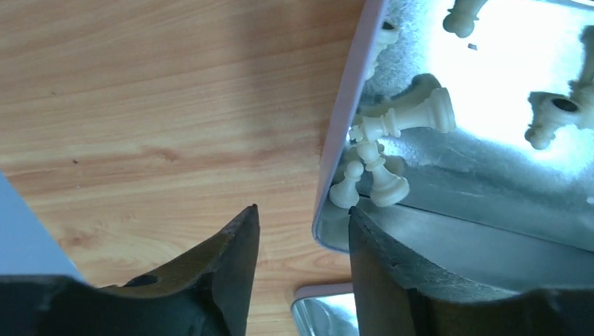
The spot at pixel column 93, row 260 and the spot at pixel column 405, row 85 differ in depth, and the closer of them is the spot at pixel column 405, row 85.
The estimated depth of the spot at pixel column 357, row 304 from the camera is 124 millimetres.
Seen from the camera, of the spot at pixel column 170, row 62 and the spot at pixel column 165, row 224 the further one is the spot at pixel column 165, row 224.
